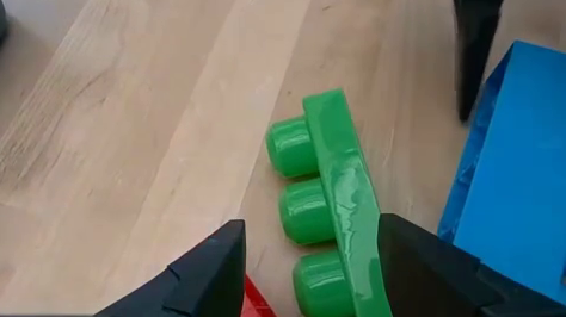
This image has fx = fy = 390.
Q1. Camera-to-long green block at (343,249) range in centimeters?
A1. 13.9

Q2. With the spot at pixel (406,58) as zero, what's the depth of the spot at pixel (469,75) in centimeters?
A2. -3.3

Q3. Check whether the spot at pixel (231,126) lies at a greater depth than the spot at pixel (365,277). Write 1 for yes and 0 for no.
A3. 1

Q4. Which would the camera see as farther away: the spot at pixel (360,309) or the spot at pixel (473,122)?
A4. spot at pixel (473,122)

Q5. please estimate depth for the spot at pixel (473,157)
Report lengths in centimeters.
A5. 16.0

